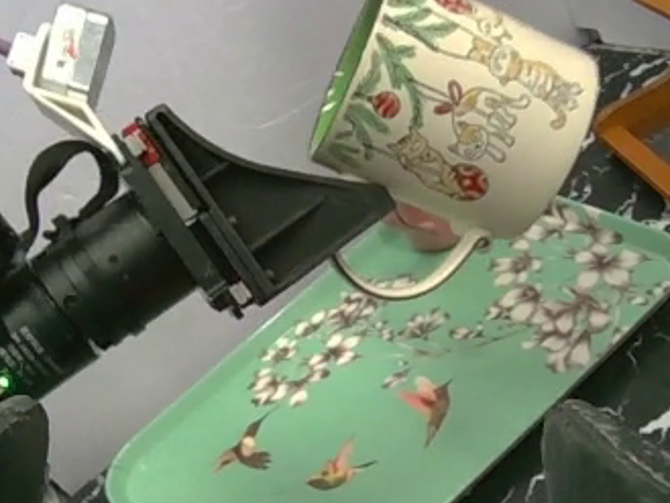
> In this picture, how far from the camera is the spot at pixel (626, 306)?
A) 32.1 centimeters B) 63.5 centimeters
B
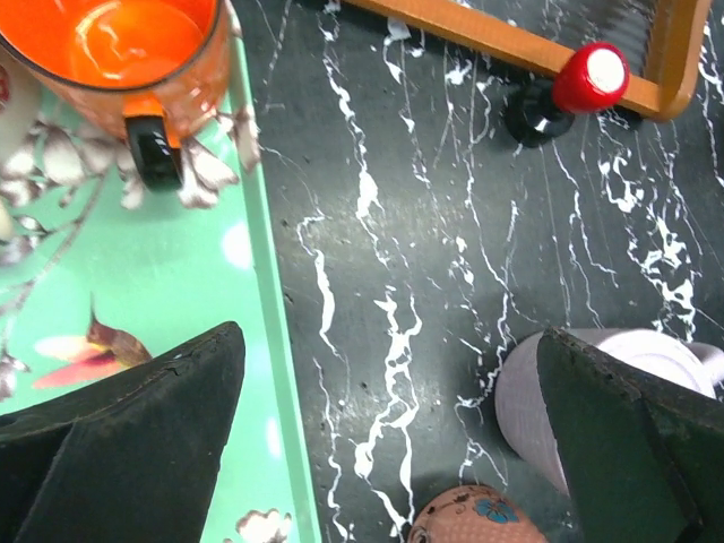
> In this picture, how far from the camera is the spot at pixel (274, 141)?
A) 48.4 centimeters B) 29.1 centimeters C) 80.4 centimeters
B
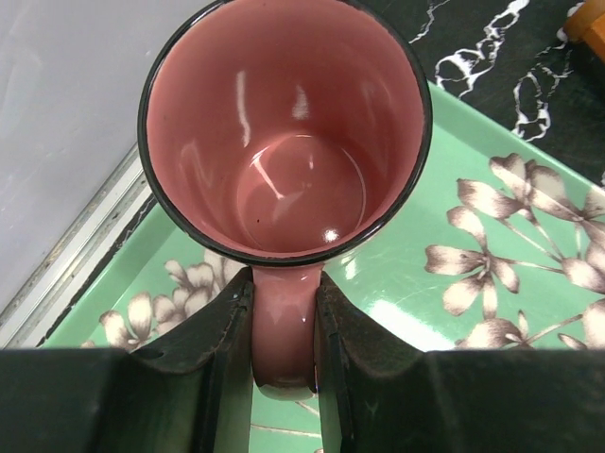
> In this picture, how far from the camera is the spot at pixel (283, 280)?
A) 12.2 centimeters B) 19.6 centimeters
A
